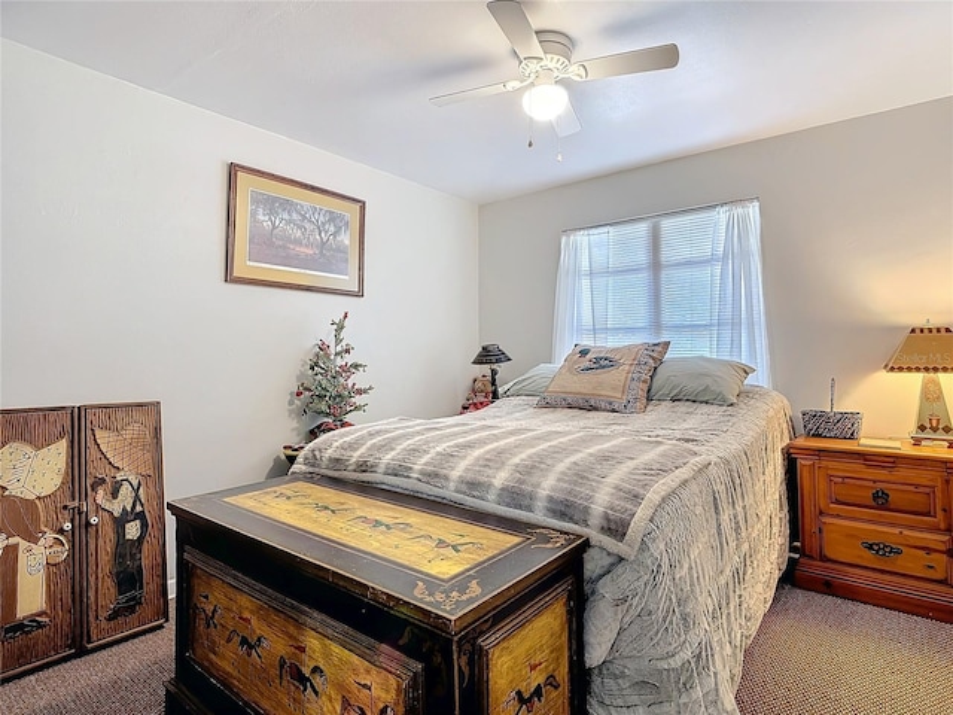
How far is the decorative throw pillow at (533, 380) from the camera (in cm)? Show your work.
Opposite edges: (502, 397), (560, 363)
True span ≈ 44.4 cm
Span in pixels = √((560 − 502)² + (397 − 363)²) = 67 px
Focal length ≈ 510 px
Depth = focal length × true span ÷ span in pixels = 510 × 44.4 ÷ 67 = 338.0 cm
